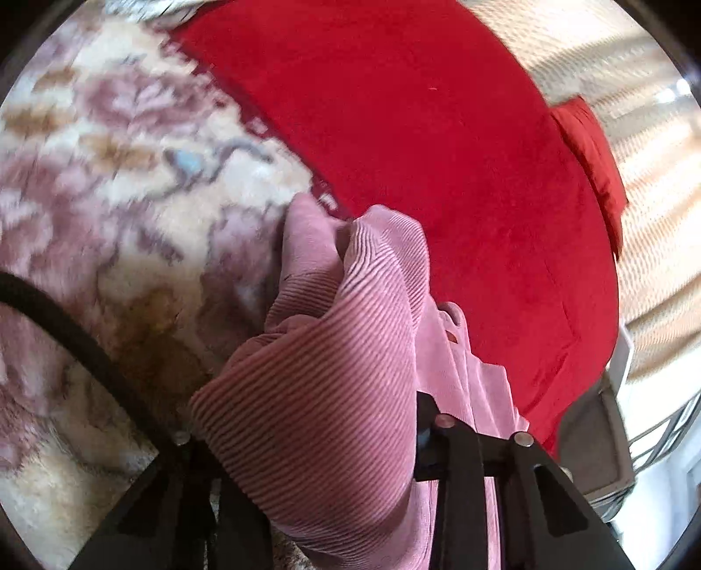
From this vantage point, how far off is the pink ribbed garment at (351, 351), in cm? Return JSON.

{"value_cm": 6.2}

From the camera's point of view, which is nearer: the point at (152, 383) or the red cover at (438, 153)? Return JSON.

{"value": "point at (152, 383)"}

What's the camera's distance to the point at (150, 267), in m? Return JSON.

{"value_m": 0.086}

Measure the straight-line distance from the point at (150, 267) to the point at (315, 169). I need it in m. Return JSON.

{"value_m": 0.231}

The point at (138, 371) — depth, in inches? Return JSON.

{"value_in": 2.8}

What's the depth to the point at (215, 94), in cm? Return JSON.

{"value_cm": 19.0}

